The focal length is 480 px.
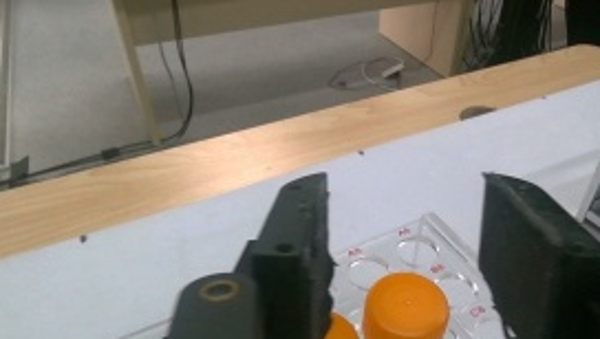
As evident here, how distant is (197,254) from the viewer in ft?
0.965

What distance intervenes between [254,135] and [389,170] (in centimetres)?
13.6

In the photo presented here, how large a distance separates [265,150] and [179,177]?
0.240 ft

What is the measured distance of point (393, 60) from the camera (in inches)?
81.12

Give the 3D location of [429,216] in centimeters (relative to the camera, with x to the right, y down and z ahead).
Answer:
(5.7, 2.1, 20.6)

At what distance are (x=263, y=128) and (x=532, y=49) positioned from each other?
4.199 ft

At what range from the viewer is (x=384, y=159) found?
14.29 inches

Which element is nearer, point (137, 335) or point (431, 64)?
point (137, 335)

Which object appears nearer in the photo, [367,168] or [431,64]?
[367,168]

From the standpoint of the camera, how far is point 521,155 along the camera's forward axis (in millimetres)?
362

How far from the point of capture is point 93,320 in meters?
0.259

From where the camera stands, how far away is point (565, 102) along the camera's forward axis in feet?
1.390

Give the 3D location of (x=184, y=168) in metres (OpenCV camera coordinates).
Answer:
(-0.091, 0.000, 0.398)

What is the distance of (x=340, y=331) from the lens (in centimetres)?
10.4

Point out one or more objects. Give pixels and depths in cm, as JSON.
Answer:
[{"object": "orange-capped tube", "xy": [402, 318], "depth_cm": 10.8}]

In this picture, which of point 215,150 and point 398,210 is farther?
point 215,150

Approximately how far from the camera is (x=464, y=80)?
507 mm

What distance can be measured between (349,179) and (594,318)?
0.277 m
